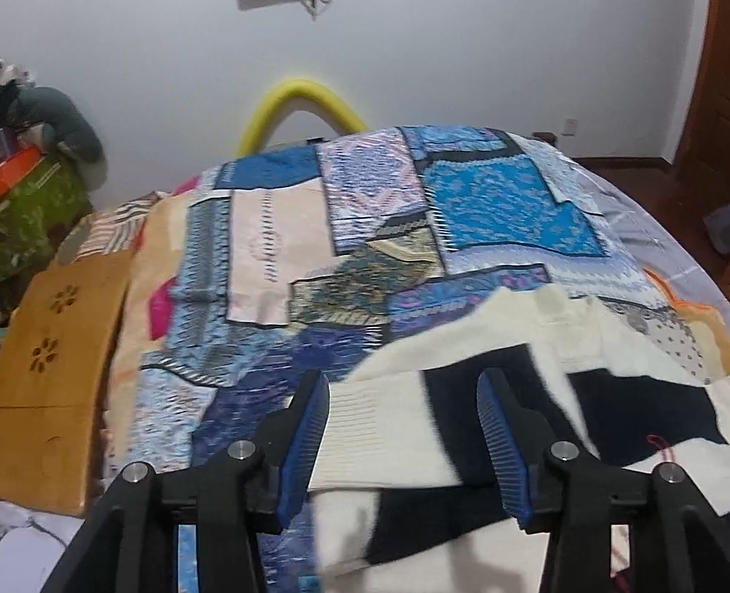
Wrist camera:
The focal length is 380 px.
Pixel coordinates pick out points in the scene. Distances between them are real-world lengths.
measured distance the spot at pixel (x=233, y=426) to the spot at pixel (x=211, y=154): 1.317 m
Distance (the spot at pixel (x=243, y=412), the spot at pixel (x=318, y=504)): 0.146 m
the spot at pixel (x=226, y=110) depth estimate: 1.241 m
